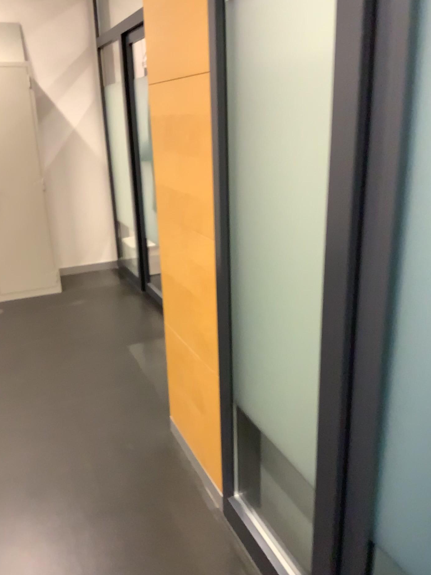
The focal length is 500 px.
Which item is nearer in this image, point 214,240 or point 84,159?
point 214,240

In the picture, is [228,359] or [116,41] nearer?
[228,359]

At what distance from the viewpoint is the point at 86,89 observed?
454 cm

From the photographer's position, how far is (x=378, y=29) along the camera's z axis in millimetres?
860

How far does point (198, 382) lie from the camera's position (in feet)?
6.48

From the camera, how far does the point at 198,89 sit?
154 cm

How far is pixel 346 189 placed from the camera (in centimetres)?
97

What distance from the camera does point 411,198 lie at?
87 centimetres

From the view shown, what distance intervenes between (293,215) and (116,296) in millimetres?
3245

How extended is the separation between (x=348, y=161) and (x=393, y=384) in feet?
1.48

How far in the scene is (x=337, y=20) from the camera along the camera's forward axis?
35.0 inches

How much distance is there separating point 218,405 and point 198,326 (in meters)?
0.31

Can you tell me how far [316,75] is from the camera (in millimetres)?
1025

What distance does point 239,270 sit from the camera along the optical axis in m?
1.52

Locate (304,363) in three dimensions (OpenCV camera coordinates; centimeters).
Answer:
(22, 19, 125)

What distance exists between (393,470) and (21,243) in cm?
380

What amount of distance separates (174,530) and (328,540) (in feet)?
2.43

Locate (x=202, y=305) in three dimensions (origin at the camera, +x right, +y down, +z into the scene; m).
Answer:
(-0.05, 0.07, 1.82)

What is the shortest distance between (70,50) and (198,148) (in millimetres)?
3455

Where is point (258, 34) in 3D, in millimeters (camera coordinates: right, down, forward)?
(107, -629, 1226)

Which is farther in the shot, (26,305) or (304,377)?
(26,305)

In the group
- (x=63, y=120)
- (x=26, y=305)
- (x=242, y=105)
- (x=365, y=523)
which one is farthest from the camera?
(x=63, y=120)

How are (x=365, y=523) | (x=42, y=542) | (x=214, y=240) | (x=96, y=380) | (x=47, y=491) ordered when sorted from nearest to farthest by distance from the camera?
1. (x=365, y=523)
2. (x=214, y=240)
3. (x=42, y=542)
4. (x=47, y=491)
5. (x=96, y=380)
